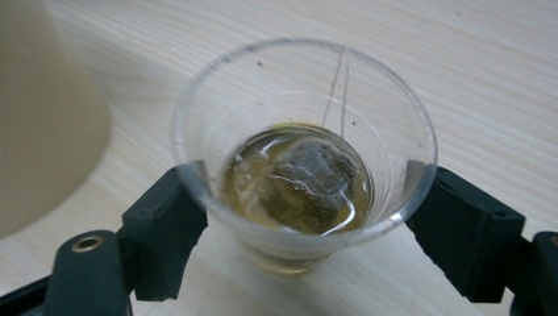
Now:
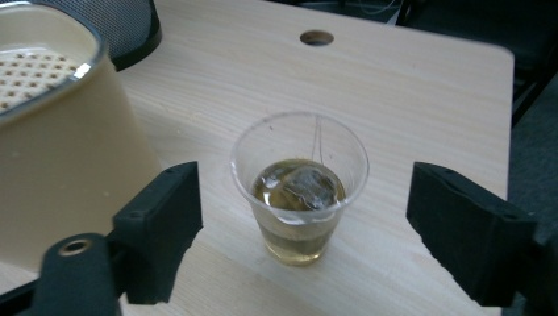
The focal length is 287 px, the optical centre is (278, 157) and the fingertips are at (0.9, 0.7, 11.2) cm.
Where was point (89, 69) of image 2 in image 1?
out of view
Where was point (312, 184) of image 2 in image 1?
[320, 169]
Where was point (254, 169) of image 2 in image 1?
[229, 133]
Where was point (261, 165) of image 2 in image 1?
[240, 127]
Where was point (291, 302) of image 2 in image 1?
out of view
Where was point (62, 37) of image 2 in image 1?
out of view
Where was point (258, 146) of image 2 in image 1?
[237, 94]
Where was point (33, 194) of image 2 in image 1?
out of view
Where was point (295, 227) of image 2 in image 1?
[285, 249]
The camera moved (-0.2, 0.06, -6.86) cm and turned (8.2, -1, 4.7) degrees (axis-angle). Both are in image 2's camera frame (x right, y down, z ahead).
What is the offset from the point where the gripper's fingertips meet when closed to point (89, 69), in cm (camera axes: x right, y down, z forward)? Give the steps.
In image 1: out of view, so can't triangulate
Depth ≈ 14.8 cm
Right of the camera = (x - centre x) × depth / focal length = (89 - 278) × 14.8 / 287 = -9.7 cm
Down from the camera = (y - centre y) × depth / focal length = (69 - 157) × 14.8 / 287 = -4.5 cm
Offset = (right, down, depth) - fingertips = (-9.7, -4.5, 14.8) - (0.9, 0.7, 11.2) = (-10.6, -5.2, 3.6) cm
Between the fingers? no
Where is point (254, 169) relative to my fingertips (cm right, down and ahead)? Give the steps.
In image 1: (229, 133)
Lens distortion: small
Without the rotation = (229, 133) rotated by (-8.2, 1, -4.7) degrees = (234, 178)
Disparity in x = 234 - 254 = -20 px
Pixels from centre = 234 - 278 = -44 px
Depth = (focal length × move right - pixels from centre × move ahead) / disparity = (287 × (-0.2) - (-44) × (-6.86)) / (-20) = (-57.4 - 301.84) / (-20) = -359.24 / (-20) = 18.0 cm
Right of the camera = (x - centre x) × depth / focal length = (254 - 278) × 18.0 / 287 = -1.5 cm
Down from the camera = (y - centre y) × depth / focal length = (169 - 157) × 18.0 / 287 = 0.8 cm
Offset = (right, down, depth) - fingertips = (-1.5, 0.8, 18.0) - (0.9, 0.7, 11.2) = (-2.4, 0.1, 6.8) cm
Between the fingers? no
